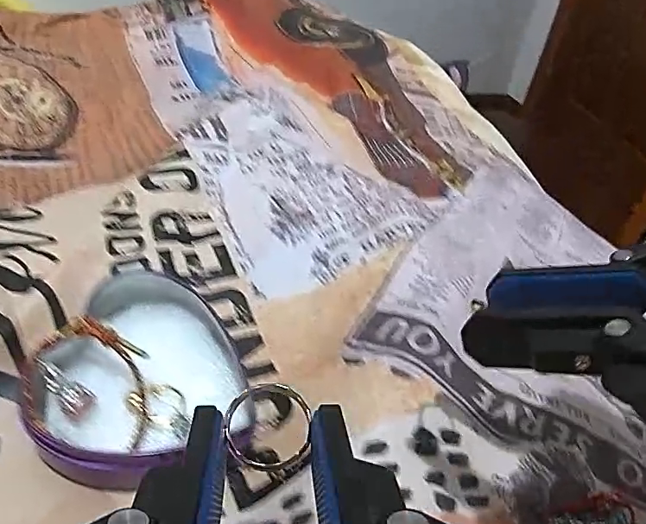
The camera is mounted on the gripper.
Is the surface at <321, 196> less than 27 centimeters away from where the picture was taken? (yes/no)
no
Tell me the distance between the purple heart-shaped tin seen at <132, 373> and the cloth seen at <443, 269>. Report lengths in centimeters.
Somewhere around 17.6 centimeters.
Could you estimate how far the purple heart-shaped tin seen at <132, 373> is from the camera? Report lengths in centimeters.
The purple heart-shaped tin seen at <132, 373> sits about 21.3 centimeters away.
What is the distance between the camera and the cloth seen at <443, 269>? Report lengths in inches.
Roughly 11.6 inches.
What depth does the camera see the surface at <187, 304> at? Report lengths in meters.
0.241 meters from the camera.
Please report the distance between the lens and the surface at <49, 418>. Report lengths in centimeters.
Looks like 19.0 centimeters.
